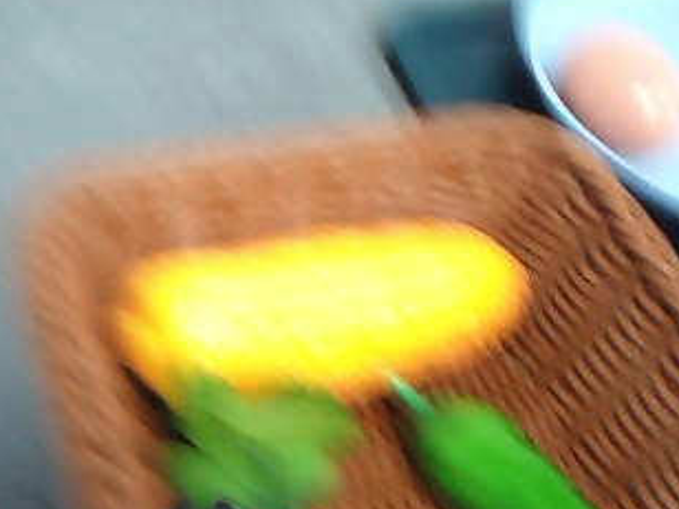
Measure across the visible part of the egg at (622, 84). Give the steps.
Actual size ~ 6.0 cm
Edges: (580, 42), (678, 140)
Apparent size = sqrt((678 - 580)**2 + (140 - 42)**2) = 139 px
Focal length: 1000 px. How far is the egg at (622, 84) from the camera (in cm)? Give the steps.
Depth = focal length * actual size / apparent size = 1000 * 6.0 / 139 = 43.2 cm
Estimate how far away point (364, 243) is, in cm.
31.0
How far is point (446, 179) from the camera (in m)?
0.34
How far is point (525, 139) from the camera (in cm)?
33.9
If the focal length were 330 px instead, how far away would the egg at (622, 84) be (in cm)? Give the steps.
Depth = focal length * actual size / apparent size = 330 * 6.0 / 139 = 14.2 cm
